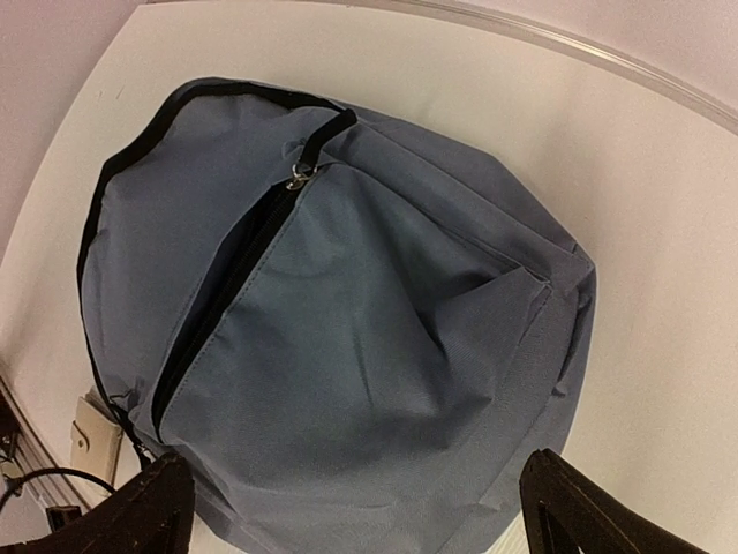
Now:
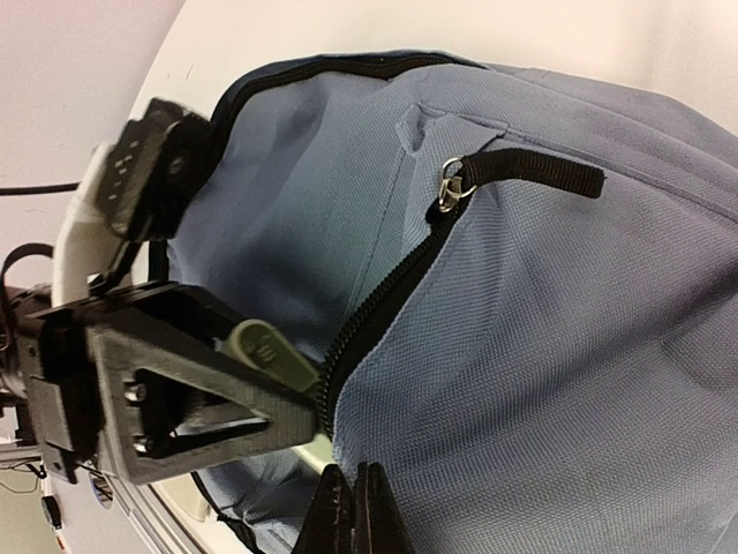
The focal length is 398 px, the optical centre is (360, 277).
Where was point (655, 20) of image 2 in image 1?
[498, 85]
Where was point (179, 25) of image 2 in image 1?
[114, 46]
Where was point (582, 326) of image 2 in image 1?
[361, 298]
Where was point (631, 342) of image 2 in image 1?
[398, 311]
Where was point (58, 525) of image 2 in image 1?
out of view
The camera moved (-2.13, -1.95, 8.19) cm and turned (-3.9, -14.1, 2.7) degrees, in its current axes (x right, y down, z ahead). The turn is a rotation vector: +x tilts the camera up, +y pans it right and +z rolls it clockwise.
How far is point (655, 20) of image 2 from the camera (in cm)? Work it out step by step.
Match in image 1: (498, 85)
Lens distortion: too large to triangulate
Estimated depth: about 19.0 cm
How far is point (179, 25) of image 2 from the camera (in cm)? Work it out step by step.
Match in image 1: (114, 46)
Lens distortion: too large to triangulate
Estimated depth: about 51.7 cm
